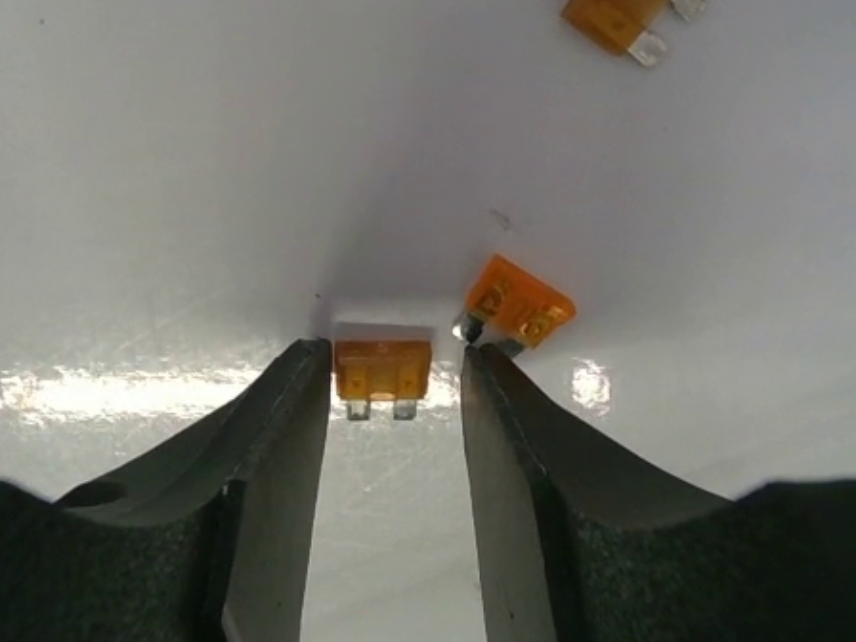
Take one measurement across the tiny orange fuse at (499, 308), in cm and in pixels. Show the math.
Physical size ~ 1.8 cm
Opposite edges: (470, 290), (547, 337)
Size in the image = sqrt((547 - 470)**2 + (337 - 290)**2) = 90 px
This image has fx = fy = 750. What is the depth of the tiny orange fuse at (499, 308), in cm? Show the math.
Distance = focal length * physical size / size in the image = 750 * 1.8 / 90 = 15.0 cm
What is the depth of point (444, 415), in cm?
15.8
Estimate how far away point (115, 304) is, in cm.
14.6
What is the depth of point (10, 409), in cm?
15.6
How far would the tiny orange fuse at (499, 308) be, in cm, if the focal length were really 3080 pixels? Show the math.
Distance = focal length * physical size / size in the image = 3080 * 1.8 / 90 = 61.6 cm
